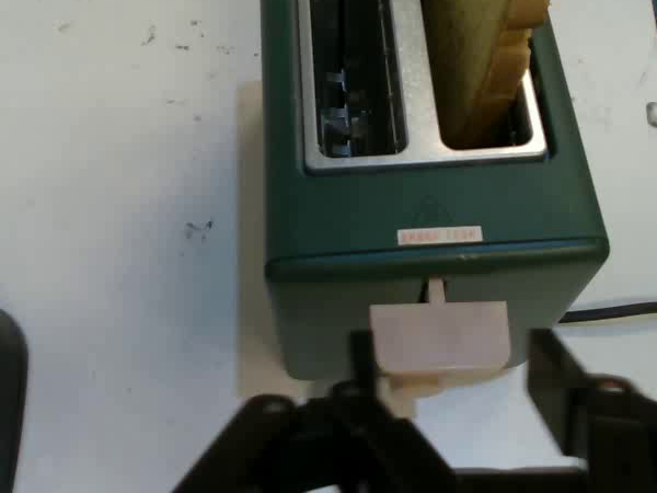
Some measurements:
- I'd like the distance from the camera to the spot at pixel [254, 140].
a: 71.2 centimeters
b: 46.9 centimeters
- b
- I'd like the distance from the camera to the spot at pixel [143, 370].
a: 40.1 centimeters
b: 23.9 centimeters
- a
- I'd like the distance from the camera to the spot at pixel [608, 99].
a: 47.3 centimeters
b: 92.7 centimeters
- a
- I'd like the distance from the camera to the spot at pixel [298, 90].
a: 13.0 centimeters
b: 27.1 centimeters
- b
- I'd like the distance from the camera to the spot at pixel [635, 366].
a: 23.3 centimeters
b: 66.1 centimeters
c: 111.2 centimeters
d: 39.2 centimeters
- d
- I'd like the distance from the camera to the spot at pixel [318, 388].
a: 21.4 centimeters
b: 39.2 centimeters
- b
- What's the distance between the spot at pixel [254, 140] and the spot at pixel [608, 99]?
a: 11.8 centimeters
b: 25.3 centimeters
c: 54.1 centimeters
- b
